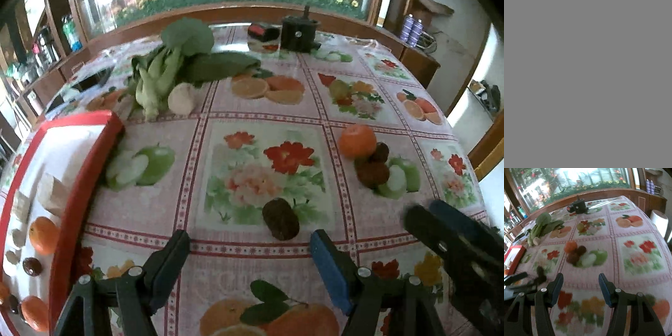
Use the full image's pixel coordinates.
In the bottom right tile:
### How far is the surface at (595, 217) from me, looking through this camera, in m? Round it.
I'd say 0.28 m.

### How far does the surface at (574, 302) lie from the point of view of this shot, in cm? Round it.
I'd estimate 12 cm.

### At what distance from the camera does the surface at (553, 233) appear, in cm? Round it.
Estimated at 28 cm.

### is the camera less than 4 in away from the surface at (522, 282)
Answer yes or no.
no

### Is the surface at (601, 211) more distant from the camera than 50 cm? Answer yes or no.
no

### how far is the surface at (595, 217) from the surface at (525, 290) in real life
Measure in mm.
That's roughly 302 mm.

